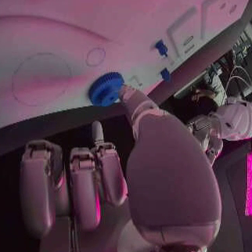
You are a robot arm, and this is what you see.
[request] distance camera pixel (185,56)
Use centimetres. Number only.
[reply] 21.7
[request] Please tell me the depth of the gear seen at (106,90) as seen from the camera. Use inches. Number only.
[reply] 6.2
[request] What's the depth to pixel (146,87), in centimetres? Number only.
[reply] 28.8
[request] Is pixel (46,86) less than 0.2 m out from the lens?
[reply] Yes.
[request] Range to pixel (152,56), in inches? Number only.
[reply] 6.7
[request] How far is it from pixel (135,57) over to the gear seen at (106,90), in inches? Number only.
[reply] 2.4
